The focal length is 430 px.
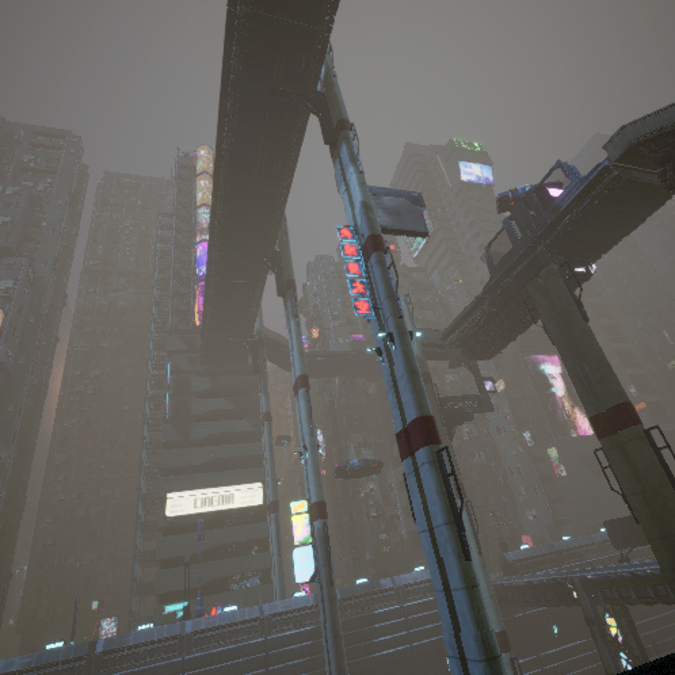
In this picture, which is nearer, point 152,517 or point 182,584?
point 182,584

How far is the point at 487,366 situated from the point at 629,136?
55.1 metres

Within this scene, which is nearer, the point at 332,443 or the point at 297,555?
the point at 297,555

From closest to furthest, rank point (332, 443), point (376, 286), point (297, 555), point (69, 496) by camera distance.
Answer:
point (376, 286)
point (297, 555)
point (332, 443)
point (69, 496)

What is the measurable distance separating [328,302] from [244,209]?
33.8 meters

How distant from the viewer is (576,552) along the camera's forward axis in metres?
47.2

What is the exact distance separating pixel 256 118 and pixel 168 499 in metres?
39.4

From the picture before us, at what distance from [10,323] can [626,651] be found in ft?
220

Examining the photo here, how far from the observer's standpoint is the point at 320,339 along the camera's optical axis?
6566cm

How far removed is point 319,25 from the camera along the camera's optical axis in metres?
23.7

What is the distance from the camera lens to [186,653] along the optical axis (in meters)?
33.8

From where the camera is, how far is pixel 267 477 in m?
44.7

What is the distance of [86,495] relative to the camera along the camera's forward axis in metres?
70.7

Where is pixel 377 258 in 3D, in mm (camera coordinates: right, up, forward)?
(1862, 3679, 19711)

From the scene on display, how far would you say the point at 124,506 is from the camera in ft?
234

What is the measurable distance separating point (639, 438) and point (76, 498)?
76.9 m

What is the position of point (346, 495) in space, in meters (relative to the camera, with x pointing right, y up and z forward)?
(1.20, -19.68, 55.70)

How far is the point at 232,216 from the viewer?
116 ft

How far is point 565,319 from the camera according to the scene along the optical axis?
73.1 feet

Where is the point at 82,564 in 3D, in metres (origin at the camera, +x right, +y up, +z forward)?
(-36.37, -32.22, 65.05)

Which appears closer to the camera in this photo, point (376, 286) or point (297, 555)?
point (376, 286)

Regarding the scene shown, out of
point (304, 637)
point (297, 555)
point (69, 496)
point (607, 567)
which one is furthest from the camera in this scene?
point (69, 496)

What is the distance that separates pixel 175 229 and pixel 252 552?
147 feet
